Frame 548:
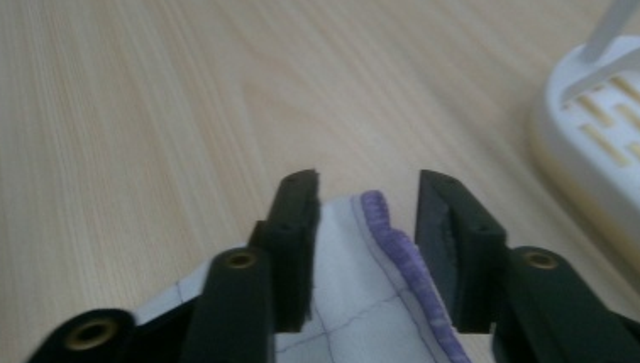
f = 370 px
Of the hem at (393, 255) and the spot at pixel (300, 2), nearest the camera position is the hem at (393, 255).
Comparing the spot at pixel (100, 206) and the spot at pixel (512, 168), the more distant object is the spot at pixel (100, 206).
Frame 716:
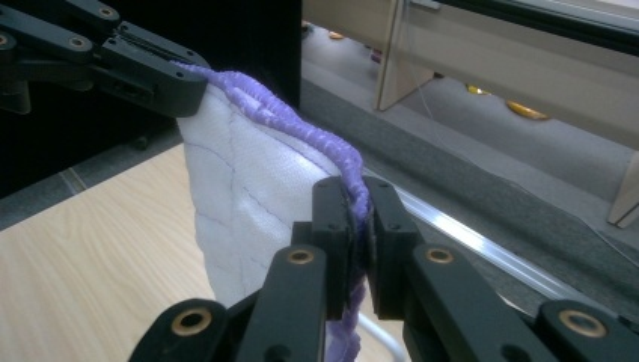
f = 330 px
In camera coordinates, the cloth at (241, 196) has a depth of 13.4 centimeters.
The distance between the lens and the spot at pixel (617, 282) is 113.2 centimeters.
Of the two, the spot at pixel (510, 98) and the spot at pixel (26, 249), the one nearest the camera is the spot at pixel (26, 249).
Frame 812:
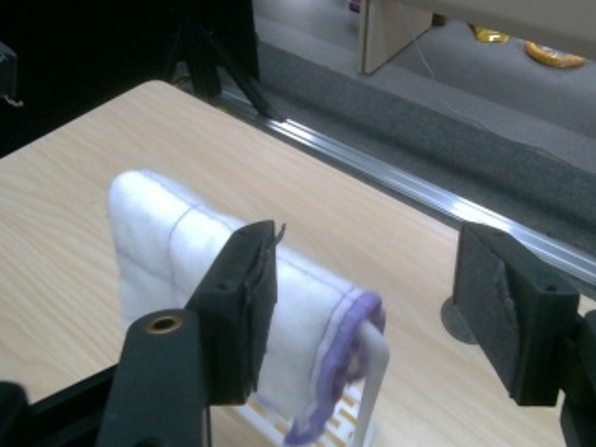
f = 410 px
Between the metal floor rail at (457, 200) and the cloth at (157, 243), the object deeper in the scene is the metal floor rail.
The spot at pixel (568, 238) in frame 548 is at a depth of 13.9 centimeters.
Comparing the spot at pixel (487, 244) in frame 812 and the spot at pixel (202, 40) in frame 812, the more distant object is the spot at pixel (202, 40) in frame 812.
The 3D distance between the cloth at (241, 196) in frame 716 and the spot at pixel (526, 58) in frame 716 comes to 146.7 centimeters.
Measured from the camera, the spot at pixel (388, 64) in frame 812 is 174.8 centimeters away.
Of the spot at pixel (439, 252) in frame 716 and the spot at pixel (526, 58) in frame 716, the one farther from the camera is the spot at pixel (526, 58) in frame 716.
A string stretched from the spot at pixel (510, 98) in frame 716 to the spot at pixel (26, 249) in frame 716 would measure 158.4 centimeters.
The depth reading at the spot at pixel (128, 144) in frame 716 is 154.8 centimeters.
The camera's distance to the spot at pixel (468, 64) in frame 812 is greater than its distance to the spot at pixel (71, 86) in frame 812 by 47.2 centimeters.
